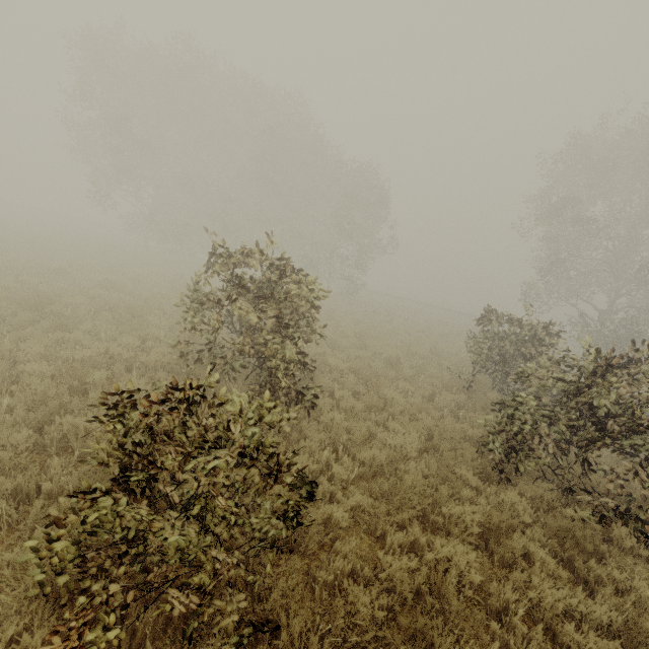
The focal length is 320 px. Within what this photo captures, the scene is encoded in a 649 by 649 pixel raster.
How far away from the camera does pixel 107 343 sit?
8.38 metres

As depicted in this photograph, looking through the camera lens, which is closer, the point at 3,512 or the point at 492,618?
the point at 3,512

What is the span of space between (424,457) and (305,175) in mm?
27873

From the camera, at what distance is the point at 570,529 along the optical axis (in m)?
5.72

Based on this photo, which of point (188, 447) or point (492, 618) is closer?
point (188, 447)

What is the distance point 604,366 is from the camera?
18.9 feet

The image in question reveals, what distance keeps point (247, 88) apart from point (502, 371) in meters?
30.0

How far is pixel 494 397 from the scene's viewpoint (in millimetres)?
11039

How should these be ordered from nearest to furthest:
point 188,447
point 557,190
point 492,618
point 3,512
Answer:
point 188,447, point 3,512, point 492,618, point 557,190

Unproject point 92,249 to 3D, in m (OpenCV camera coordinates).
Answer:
(-17.28, -5.56, 24.20)

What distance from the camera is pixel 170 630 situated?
316cm

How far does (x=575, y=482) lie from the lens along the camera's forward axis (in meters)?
7.36

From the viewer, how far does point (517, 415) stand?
6.39 meters

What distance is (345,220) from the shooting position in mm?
27828

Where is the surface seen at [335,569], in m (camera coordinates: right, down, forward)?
(0.13, 2.92, 3.88)

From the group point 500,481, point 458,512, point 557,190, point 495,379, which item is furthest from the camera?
point 557,190

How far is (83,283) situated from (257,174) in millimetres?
16555

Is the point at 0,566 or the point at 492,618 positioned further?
the point at 492,618

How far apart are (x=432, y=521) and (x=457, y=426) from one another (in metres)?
3.80

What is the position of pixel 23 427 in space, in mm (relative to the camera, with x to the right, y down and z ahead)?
(-4640, 1588, 5008)

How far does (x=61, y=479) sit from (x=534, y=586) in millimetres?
6344

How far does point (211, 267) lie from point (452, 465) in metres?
6.67

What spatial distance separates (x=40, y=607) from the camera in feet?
9.52
